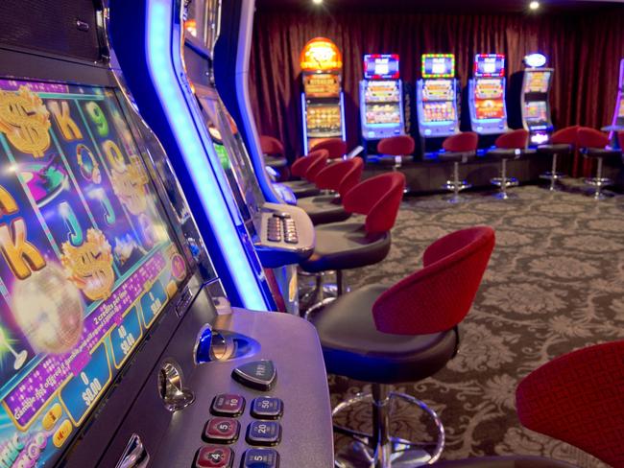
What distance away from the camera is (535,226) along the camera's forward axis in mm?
4148

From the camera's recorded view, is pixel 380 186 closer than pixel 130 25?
No

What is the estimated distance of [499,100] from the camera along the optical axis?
5.89 m

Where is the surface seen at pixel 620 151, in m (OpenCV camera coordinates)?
(3.14, -0.84, 5.05)

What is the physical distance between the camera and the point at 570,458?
1.47 m

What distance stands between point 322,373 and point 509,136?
5.43 meters

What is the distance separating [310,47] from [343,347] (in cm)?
464

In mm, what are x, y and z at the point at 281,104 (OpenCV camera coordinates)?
(-357, -1536, 5855)

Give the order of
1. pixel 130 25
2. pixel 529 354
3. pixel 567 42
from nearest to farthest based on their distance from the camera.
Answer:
pixel 130 25, pixel 529 354, pixel 567 42

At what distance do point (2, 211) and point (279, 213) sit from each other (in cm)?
131

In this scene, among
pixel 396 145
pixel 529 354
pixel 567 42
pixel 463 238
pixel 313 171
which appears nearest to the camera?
pixel 463 238

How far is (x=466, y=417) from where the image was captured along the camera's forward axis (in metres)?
1.68

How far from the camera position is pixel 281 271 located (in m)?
1.72

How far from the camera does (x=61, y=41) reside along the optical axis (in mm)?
605

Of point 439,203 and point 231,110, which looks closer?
point 231,110

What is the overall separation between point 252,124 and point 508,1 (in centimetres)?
438

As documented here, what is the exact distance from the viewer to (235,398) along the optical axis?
533 millimetres

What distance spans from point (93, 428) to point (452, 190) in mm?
5823

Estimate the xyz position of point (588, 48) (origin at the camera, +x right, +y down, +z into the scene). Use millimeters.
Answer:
(3495, -2352, 6281)

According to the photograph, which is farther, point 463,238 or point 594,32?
point 594,32

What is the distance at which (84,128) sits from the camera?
599mm

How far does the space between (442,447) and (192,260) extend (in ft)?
3.71

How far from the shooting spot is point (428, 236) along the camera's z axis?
4.01m
